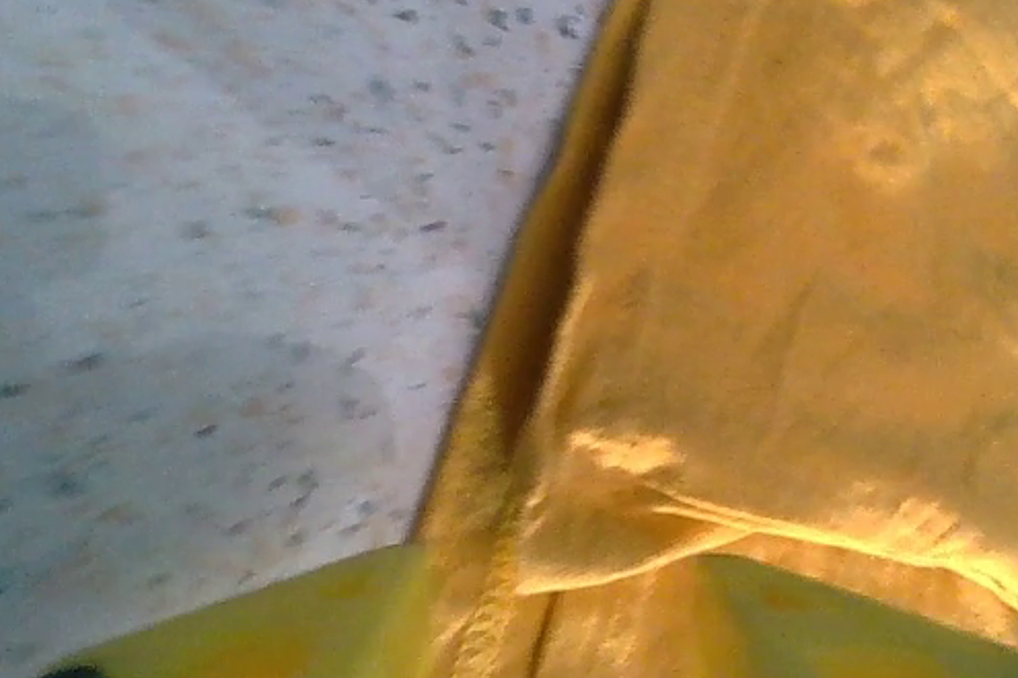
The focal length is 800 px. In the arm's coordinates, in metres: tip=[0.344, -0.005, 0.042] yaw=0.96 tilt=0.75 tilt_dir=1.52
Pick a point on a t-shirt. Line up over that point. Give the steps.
T-shirt: at (860, 220)
Spot straight below the gripper: (429, 516)
Gap right in the image ≈ 0.089 m
Gap up in the image ≈ 0.043 m
Image right, in the arm's axes = (cos(yaw), sin(yaw)) = (cos(0.96), sin(0.96)) = (0.574, 0.819)
Image up, in the arm's axes = (-sin(yaw), cos(yaw)) = (-0.819, 0.574)
Move = gap right × image right + gap up × image up = 0.089 × (0.574, 0.819) + 0.043 × (-0.819, 0.574) = (0.016, 0.098) m
Goal = tip + move = (0.344, -0.005) + (0.016, 0.098) = (0.360, 0.093) m
Distance to move = √(0.016² + 0.098²) = 0.099 m
Lined up to begin with (within 0.02 m)? 0.099 ≥ 0.02, so no
